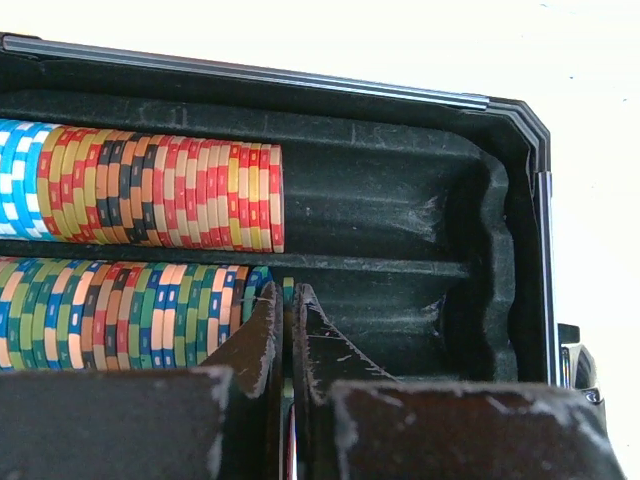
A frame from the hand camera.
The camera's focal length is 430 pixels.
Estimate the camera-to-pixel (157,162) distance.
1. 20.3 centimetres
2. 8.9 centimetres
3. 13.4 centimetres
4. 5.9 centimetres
3. 13.4 centimetres
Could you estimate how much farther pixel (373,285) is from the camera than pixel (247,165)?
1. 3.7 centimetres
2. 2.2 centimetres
1. 3.7 centimetres
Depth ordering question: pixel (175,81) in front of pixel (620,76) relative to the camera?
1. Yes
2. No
1. Yes
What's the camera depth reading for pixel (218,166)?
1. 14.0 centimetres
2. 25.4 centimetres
1. 14.0 centimetres
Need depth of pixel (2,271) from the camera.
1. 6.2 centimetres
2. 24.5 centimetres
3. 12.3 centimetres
3. 12.3 centimetres
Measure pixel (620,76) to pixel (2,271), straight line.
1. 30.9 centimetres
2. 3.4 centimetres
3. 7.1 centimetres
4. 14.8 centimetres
1. 30.9 centimetres
